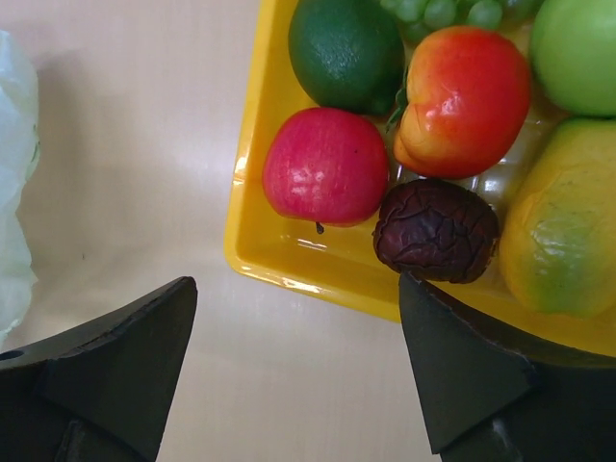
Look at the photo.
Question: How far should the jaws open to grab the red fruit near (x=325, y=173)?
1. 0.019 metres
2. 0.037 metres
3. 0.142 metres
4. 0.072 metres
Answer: 4

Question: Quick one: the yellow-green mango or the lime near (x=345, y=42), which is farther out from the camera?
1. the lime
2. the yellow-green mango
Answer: 1

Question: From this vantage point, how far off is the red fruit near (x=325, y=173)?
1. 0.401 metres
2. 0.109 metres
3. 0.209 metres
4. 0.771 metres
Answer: 3

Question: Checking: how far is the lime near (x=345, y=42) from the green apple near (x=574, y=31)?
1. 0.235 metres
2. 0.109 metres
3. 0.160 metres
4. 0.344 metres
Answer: 2

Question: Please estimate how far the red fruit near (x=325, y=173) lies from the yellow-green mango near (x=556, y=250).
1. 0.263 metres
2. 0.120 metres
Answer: 2

